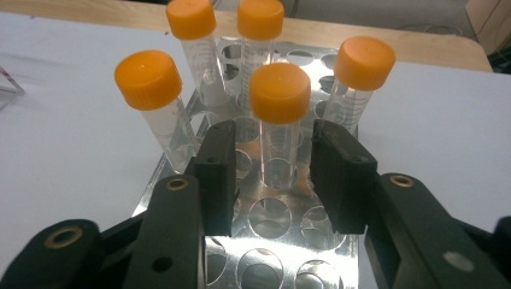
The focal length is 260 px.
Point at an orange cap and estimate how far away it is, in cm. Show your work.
Pixel: (147, 80)
Edge pixels: (121, 93), (175, 66)
Size in the image = sqrt((175 - 121)^2 + (93 - 66)^2) = 60 px
Actual size ≈ 2.0 cm
Depth = focal length * actual size / size in the image = 260 * 2.0 / 60 = 8.7 cm
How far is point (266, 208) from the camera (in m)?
0.12
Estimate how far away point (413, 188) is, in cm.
6.8
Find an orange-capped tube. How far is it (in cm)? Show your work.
Pixel: (366, 55)
Edge pixels: (333, 69), (373, 90)
Size in the image = sqrt((373 - 333)^2 + (90 - 69)^2) = 45 px
Actual size ≈ 1.7 cm
Depth = focal length * actual size / size in the image = 260 * 1.7 / 45 = 9.8 cm
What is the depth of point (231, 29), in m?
0.37
